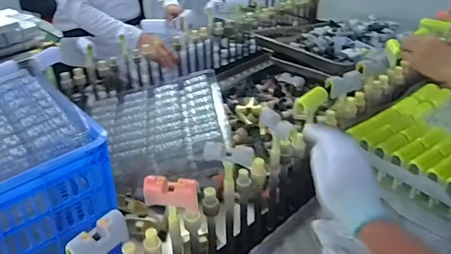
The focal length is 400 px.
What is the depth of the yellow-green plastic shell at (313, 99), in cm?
75.5
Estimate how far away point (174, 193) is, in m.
0.545
